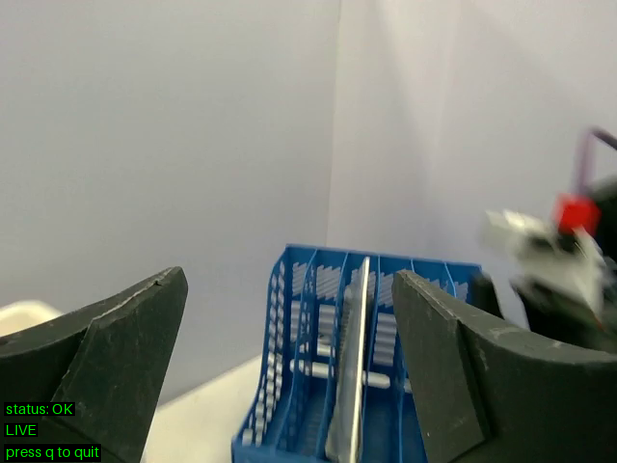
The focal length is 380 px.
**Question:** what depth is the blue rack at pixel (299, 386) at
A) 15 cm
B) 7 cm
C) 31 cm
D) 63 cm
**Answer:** D) 63 cm

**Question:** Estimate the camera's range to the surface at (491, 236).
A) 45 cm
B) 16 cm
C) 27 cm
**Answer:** C) 27 cm

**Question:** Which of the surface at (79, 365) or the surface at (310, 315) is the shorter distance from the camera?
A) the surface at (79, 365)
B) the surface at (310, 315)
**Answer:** A) the surface at (79, 365)

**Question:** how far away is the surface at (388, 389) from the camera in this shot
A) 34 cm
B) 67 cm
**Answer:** B) 67 cm

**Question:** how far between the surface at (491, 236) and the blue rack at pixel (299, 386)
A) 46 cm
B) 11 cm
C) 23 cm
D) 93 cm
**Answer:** A) 46 cm

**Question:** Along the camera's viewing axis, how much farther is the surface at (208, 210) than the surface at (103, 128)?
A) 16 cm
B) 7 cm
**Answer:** A) 16 cm

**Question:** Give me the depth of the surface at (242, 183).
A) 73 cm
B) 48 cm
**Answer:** A) 73 cm

